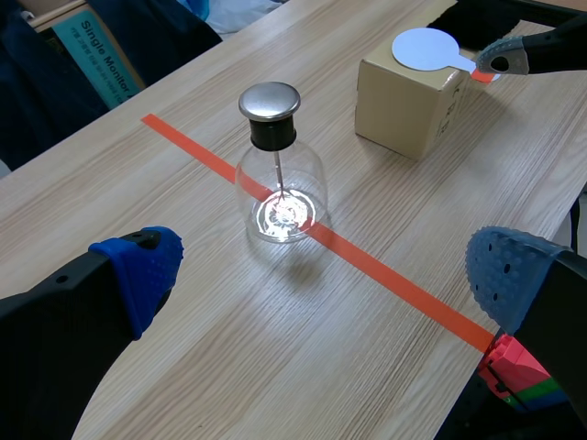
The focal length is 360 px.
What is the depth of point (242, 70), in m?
0.58
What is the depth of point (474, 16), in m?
0.40
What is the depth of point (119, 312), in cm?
8.4
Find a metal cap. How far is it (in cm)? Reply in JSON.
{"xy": [268, 101], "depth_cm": 28.2}
